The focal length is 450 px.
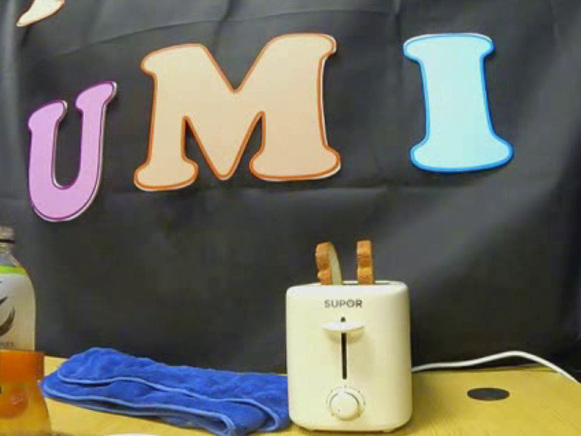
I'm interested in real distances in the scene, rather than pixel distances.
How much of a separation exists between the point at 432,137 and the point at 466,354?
0.431 metres

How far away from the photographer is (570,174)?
621 millimetres

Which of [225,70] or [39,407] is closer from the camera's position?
[39,407]

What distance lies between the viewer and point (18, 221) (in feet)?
3.106

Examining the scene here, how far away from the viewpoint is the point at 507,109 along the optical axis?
696 mm

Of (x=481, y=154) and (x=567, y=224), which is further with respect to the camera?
(x=481, y=154)

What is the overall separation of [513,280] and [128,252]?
0.730 metres

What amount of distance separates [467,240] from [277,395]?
413mm

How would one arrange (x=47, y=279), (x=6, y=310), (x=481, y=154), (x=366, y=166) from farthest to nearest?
1. (x=47, y=279)
2. (x=366, y=166)
3. (x=481, y=154)
4. (x=6, y=310)

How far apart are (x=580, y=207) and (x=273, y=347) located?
61.3cm

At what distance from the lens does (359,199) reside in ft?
2.505

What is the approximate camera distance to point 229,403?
45.2 cm

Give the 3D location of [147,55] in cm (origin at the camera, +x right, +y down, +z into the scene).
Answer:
(-32.7, -40.5, 87.7)

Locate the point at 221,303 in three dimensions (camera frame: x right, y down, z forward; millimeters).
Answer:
(-133, 178, 802)

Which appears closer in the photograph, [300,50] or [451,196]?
[451,196]

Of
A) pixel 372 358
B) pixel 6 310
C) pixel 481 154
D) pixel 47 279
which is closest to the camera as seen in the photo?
pixel 6 310

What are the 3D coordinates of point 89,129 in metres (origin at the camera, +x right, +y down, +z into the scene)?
(-0.457, -0.231, 0.903)

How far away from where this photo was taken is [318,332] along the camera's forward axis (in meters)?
0.428

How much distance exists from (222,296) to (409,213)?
381 millimetres

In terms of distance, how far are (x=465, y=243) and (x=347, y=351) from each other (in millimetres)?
361

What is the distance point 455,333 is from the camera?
66.4 centimetres

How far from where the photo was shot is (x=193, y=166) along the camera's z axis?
0.816 meters

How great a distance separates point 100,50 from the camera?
0.928 m
